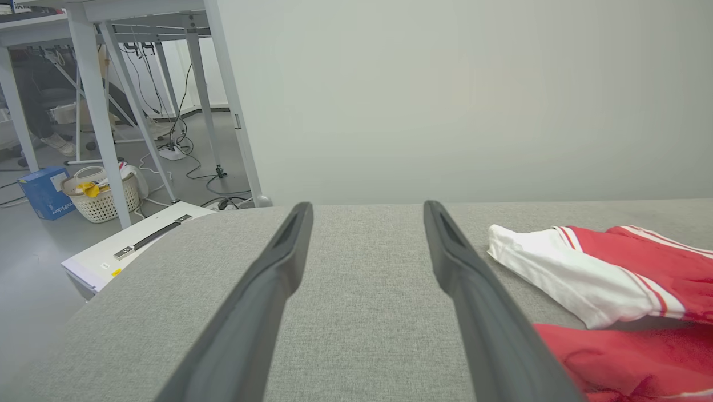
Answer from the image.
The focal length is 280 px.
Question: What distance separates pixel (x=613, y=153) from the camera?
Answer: 52.5 cm

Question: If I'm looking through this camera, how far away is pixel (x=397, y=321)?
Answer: 22.8 cm

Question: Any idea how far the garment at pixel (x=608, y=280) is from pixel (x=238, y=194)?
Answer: 119.3 cm

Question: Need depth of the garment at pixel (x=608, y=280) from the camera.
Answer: 21.0 cm

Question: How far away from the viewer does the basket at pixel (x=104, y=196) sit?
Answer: 98.3 cm

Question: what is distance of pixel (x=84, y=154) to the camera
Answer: 169.0 cm

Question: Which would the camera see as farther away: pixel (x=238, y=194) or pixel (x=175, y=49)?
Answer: Pixel (x=175, y=49)

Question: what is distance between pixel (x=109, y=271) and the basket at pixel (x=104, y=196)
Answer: 59.0 cm

